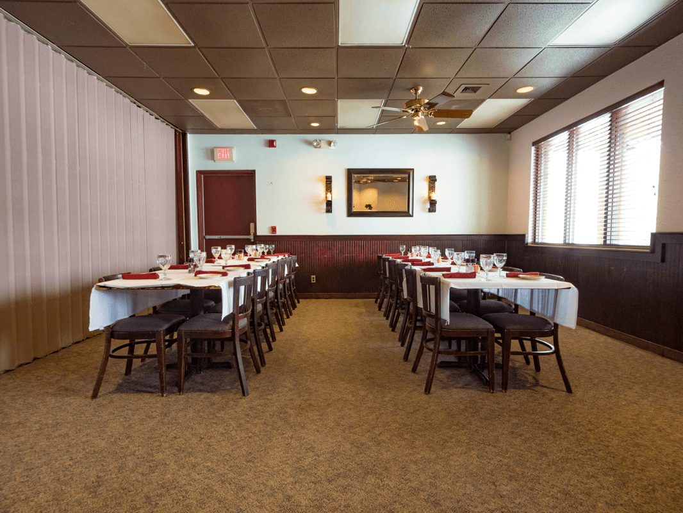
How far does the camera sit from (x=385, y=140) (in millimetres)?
6633

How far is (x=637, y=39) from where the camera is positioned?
341cm

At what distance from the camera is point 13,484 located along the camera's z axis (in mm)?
1627

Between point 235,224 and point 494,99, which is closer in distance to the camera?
point 494,99

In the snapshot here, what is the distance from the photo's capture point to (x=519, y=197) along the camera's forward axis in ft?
20.7

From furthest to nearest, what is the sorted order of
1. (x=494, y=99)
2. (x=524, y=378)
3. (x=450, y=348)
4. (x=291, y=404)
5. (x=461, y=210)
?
1. (x=461, y=210)
2. (x=494, y=99)
3. (x=450, y=348)
4. (x=524, y=378)
5. (x=291, y=404)

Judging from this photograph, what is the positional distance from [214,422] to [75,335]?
2.70m

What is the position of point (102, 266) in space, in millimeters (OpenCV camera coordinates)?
(-2872, 119, 4203)

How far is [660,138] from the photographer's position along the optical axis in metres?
3.53

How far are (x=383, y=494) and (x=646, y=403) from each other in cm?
209

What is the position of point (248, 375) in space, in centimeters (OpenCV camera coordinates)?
(-77, 99, 292)

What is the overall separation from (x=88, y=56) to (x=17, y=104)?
0.98m

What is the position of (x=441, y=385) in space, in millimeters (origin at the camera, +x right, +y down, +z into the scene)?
(771, 993, 2686)

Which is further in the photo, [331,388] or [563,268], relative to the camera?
[563,268]

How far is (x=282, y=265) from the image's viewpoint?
15.5 feet

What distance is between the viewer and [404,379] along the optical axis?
2.80m

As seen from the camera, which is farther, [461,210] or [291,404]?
[461,210]

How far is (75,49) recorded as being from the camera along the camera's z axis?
3521 mm

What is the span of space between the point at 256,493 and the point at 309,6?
136 inches

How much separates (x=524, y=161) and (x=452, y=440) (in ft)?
18.5

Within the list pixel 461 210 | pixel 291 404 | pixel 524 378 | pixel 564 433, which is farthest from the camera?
pixel 461 210

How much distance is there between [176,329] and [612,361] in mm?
3862

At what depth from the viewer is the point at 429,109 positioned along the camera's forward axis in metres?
4.50
